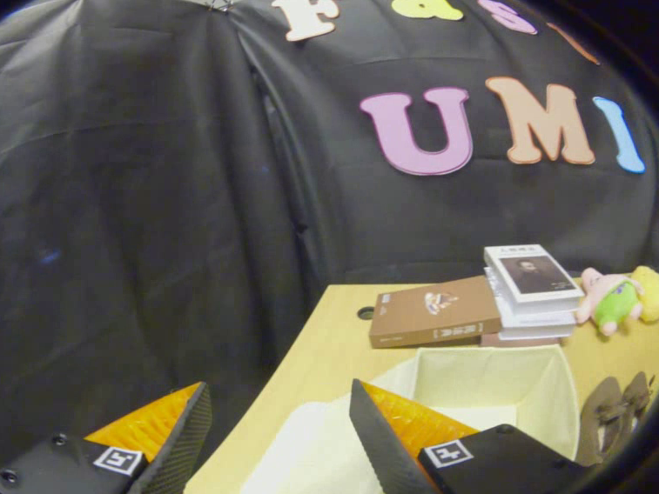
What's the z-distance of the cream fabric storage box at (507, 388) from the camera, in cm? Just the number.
28.8

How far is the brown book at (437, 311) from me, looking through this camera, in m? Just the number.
0.552

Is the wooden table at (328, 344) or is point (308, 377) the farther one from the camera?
wooden table at (328, 344)

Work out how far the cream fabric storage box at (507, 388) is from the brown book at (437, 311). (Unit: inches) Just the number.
10.7

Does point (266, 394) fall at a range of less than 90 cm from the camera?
Yep

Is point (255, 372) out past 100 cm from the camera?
Nope

